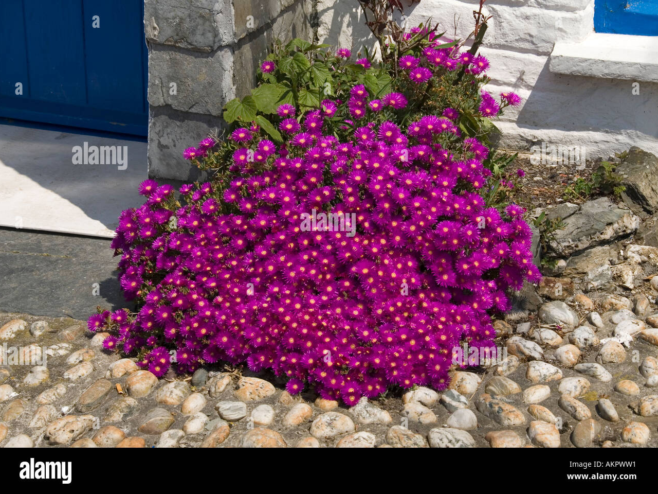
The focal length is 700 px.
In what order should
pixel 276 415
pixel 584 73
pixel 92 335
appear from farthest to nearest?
pixel 584 73 → pixel 92 335 → pixel 276 415

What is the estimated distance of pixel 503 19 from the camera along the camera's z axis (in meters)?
4.09

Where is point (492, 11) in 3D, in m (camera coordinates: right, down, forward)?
(0.95, -1.37, 4.09)

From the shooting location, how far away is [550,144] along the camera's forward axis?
13.9 ft

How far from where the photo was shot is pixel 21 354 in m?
3.13

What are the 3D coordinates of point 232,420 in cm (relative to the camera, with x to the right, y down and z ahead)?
(-37, 67, 271)

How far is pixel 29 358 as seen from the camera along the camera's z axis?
10.2 ft

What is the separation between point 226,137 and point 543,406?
192 centimetres

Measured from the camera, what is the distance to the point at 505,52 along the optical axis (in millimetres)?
4142

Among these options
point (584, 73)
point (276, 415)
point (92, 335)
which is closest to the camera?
point (276, 415)

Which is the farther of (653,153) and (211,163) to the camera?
(653,153)

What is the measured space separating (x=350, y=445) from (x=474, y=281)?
890 millimetres

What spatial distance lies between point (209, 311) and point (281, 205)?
0.54 metres

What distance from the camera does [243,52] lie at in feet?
11.4

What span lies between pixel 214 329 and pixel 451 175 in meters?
1.21

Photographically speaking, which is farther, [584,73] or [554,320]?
[584,73]

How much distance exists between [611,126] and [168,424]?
300 centimetres

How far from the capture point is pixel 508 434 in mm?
2587

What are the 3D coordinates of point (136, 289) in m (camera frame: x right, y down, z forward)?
(-0.86, 0.19, 3.16)

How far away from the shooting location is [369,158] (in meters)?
3.03

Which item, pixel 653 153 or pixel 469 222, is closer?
pixel 469 222

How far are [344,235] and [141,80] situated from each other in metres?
2.70

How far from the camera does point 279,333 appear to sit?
283 cm
